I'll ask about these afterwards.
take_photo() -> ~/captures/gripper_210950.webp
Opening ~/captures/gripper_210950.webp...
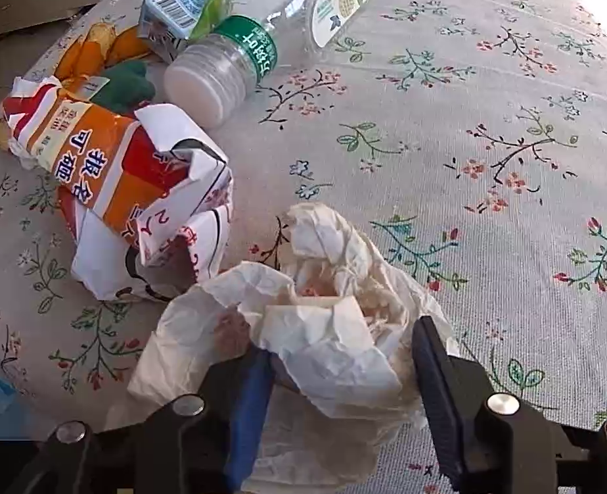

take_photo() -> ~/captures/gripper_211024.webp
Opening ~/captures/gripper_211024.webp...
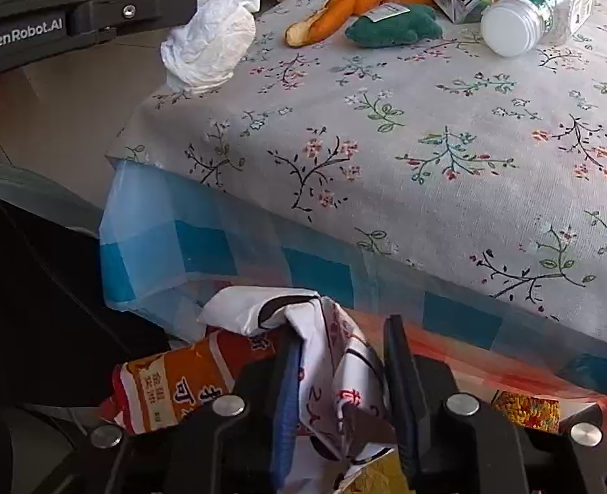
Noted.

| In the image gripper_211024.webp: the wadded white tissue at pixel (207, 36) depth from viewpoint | 157 mm |
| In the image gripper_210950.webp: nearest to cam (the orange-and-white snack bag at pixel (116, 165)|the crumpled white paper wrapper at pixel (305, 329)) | the crumpled white paper wrapper |
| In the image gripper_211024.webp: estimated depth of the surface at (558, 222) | 145 mm |
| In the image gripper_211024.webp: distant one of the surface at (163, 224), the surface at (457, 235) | the surface at (163, 224) |
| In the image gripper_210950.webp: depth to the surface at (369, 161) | 171 mm |
